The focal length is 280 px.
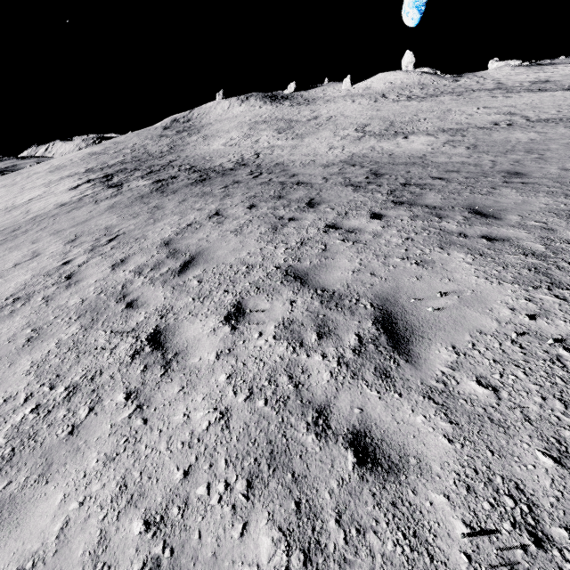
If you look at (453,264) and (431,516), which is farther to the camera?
(453,264)

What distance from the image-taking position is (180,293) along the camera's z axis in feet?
15.2

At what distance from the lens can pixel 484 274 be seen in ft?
11.8

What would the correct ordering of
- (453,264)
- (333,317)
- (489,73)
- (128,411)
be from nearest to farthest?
1. (128,411)
2. (333,317)
3. (453,264)
4. (489,73)

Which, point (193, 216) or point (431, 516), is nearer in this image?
point (431, 516)

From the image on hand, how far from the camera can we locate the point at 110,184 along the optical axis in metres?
19.3

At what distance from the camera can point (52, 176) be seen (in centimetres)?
3300

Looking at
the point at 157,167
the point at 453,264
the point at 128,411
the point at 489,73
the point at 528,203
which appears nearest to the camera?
the point at 128,411

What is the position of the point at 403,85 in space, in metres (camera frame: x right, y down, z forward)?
(18.64, -31.35, 44.69)

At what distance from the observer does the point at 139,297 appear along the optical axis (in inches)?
189

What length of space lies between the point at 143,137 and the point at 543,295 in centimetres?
6256

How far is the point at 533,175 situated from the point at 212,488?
10176 mm

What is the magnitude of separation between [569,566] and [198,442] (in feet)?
7.43

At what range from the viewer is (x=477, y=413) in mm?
2092

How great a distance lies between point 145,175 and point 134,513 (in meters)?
24.2

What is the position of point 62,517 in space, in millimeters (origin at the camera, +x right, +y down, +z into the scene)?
(-1553, 1627, 1991)

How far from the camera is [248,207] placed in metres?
8.79

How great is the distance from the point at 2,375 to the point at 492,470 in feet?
17.1

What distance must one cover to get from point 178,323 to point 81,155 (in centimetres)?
5798

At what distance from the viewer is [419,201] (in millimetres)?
6809

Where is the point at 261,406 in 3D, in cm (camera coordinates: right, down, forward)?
(-21, 106, 248)

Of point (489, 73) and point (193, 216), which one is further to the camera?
point (489, 73)

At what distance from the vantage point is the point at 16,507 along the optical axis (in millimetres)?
2121
